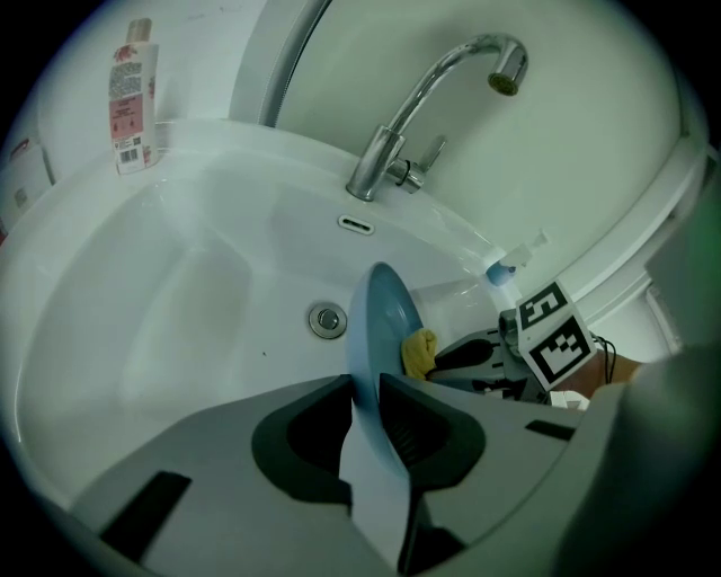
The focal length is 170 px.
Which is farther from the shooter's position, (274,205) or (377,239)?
(377,239)

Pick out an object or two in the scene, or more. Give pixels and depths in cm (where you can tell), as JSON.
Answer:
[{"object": "drain", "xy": [328, 320], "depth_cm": 26.3}, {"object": "bottle", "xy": [131, 96]}]

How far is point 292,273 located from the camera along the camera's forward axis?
266 mm

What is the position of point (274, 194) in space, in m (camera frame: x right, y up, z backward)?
(-0.115, 0.124, -0.187)

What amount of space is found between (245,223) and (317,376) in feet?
0.781

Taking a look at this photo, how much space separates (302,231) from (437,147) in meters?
0.240

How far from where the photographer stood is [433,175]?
371 mm

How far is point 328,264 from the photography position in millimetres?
271

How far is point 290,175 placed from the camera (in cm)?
19.6

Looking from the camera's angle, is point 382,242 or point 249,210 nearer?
point 249,210

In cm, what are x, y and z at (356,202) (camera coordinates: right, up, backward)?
(-1.1, 12.9, -23.1)

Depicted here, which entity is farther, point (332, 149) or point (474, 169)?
point (474, 169)

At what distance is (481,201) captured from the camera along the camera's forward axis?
422 millimetres

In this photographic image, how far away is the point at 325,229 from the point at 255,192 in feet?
0.349

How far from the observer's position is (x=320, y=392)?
7.4 centimetres

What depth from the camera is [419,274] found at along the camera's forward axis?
1.023 feet

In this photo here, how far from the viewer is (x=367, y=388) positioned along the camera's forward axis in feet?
0.317

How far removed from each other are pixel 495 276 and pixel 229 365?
1.736 ft
